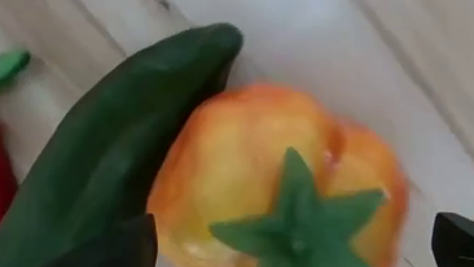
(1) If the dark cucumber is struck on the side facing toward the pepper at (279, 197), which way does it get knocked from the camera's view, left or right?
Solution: left
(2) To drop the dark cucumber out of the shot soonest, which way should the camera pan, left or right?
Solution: right
